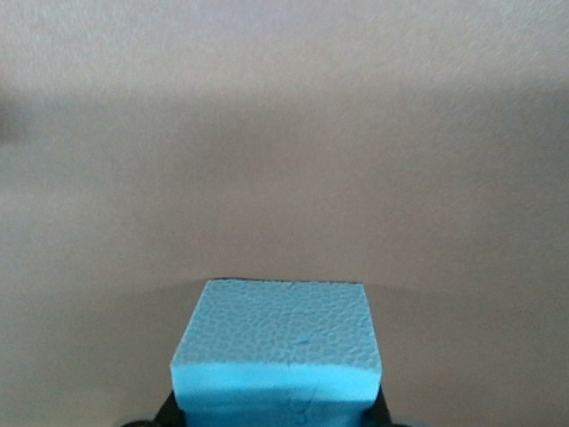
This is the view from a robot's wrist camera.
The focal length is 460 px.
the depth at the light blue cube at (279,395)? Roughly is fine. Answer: 0.12 metres
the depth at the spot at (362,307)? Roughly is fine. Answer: 0.16 metres
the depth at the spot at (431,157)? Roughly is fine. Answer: 0.16 metres
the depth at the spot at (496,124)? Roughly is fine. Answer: 0.15 metres
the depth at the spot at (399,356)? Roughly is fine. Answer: 0.18 metres
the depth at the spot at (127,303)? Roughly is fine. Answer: 0.19 metres
